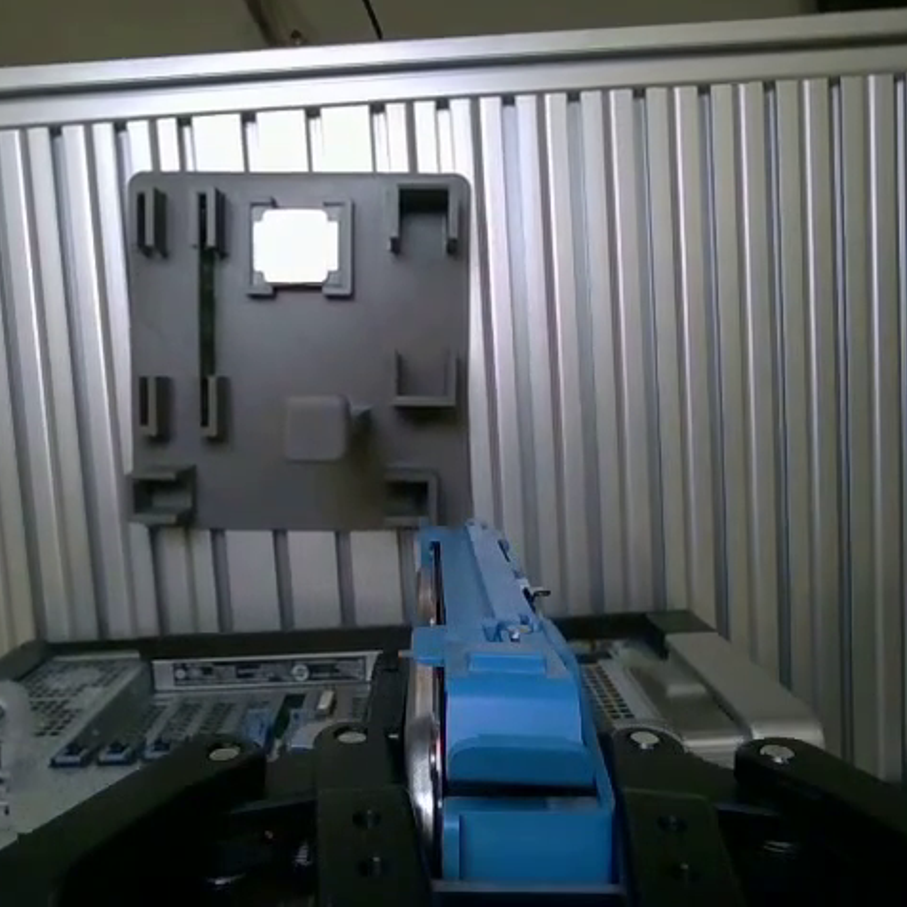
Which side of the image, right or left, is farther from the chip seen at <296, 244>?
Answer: Right
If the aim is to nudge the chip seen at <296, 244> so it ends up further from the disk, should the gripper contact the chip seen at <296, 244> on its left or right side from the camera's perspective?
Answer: Right
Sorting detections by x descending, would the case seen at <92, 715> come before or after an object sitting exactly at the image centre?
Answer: After
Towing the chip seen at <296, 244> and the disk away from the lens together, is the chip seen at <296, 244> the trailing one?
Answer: No
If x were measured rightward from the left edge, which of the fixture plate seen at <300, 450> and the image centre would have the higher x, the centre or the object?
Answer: The centre
